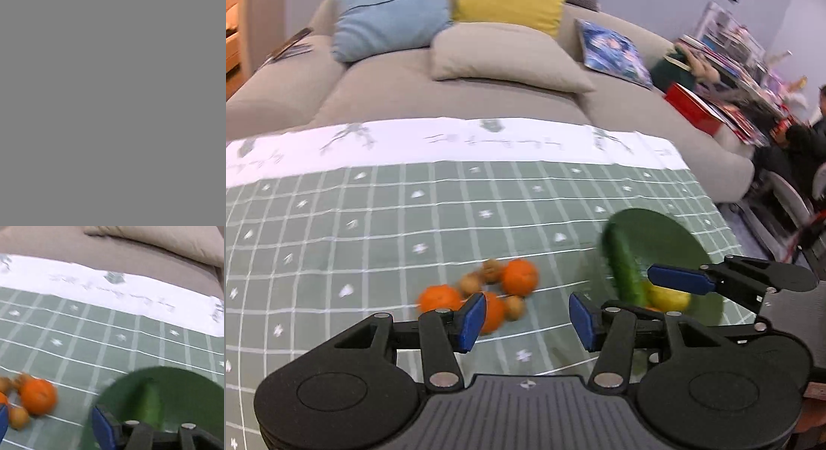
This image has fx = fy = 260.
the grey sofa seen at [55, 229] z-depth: 739 mm
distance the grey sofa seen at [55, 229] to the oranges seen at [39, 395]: 615 mm
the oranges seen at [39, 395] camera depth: 280 mm
